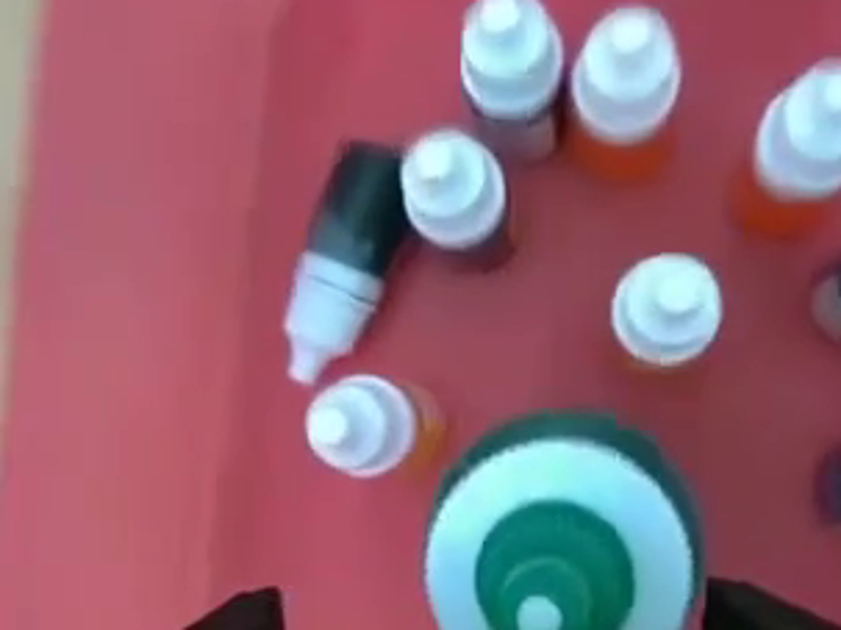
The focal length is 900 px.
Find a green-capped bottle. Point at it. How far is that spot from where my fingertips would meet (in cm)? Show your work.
Where the fingertips would meet: at (485, 609), depth ≈ 11.0 cm
Green-capped bottle: at (564, 548), depth ≈ 8.4 cm
Ahead = object depth - fingertip depth = 8.4 - 11.0 = -2.6 cm
Right of the fingertips ≈ 0.5 cm
Down from the fingertips ≈ -1.0 cm
Total distance = sqrt(ahead^2 + right^2 + down^2) = sqrt((-2.6)^2 + 0.5^2 + (-1.0)^2) = 2.8 cm
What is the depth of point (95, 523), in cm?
20.3
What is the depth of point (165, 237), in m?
0.20
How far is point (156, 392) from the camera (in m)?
0.20
